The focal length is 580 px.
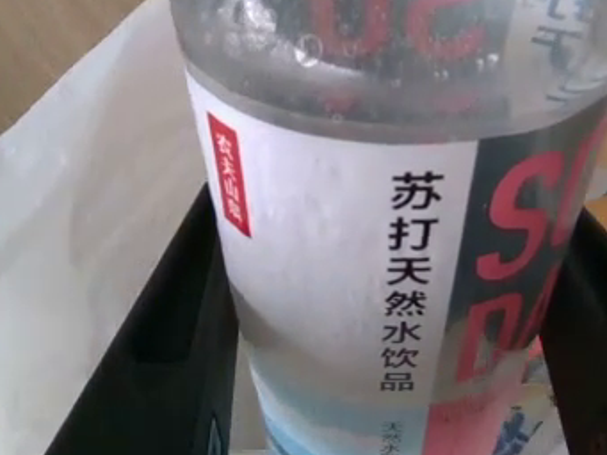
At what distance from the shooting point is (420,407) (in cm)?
9.4

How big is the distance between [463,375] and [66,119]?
0.147 m

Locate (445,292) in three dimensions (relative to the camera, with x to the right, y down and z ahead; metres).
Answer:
(0.019, 0.008, 0.075)

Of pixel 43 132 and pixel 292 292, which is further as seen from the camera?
pixel 43 132

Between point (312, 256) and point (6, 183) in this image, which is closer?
point (312, 256)

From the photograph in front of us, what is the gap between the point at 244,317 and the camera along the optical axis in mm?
95

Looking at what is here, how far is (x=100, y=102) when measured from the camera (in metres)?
0.185

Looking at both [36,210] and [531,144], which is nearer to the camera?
[531,144]

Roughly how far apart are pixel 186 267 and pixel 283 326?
2.1 cm

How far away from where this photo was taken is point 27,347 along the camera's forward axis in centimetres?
18.9

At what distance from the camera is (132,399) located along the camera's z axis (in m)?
0.076

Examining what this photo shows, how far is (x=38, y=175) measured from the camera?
18.1 cm

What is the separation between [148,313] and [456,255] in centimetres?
4.6

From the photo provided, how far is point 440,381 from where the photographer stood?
89mm

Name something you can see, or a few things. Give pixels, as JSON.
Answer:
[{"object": "clear bottle", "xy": [381, 162]}]

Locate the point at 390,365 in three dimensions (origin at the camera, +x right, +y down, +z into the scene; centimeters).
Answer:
(1.3, 2.0, 8.5)

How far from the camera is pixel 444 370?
0.087 meters

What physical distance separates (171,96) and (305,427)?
0.449 ft
